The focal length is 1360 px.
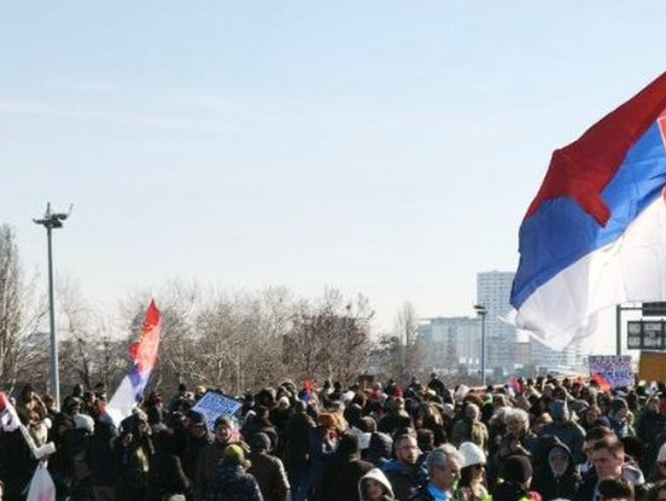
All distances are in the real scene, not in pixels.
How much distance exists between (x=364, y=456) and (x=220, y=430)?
350cm

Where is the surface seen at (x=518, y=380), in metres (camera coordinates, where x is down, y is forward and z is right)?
(2.85, 29.47, 4.05)

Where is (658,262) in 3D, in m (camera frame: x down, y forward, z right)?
(0.06, 7.39, 1.79)

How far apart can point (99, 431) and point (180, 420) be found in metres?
1.14

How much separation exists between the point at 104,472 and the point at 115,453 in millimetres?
315

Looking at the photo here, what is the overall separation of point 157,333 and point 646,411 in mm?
7798

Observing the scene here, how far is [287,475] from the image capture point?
22190 mm

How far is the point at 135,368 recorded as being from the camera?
1962 centimetres

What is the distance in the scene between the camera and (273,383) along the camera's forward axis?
78966 mm

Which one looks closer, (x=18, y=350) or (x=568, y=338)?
(x=568, y=338)

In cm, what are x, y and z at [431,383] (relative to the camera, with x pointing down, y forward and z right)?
(297, 3026, 220)

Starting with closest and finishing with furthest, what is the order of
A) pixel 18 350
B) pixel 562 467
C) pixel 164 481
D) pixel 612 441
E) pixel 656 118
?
pixel 656 118 < pixel 612 441 < pixel 562 467 < pixel 164 481 < pixel 18 350

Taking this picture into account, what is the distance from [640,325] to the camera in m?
56.8

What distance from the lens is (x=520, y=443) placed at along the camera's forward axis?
1491 centimetres

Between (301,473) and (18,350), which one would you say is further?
(18,350)

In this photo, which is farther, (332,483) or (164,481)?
(164,481)

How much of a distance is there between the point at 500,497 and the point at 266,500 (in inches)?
229

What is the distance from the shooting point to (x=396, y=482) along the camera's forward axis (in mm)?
12075

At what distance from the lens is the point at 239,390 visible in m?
77.0

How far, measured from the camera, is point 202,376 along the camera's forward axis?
76450mm

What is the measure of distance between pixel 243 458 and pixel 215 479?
352 mm

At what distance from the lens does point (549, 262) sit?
25.5 feet

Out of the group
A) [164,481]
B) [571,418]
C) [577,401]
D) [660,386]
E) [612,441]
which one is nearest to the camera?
[612,441]
